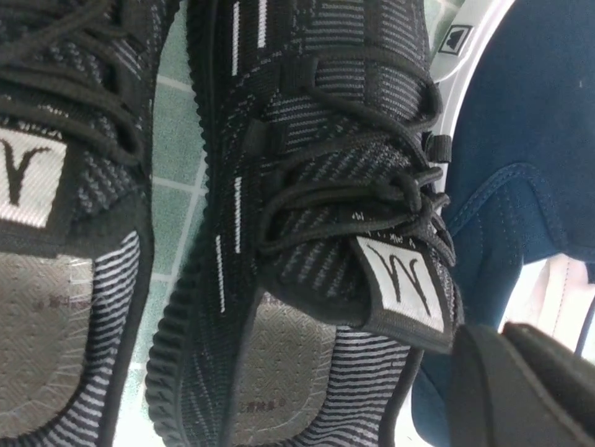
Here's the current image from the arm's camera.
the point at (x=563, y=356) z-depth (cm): 9.6
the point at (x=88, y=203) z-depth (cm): 11.7
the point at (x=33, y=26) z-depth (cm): 12.8
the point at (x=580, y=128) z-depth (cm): 25.5
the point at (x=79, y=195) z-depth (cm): 11.6
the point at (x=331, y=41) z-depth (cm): 19.6
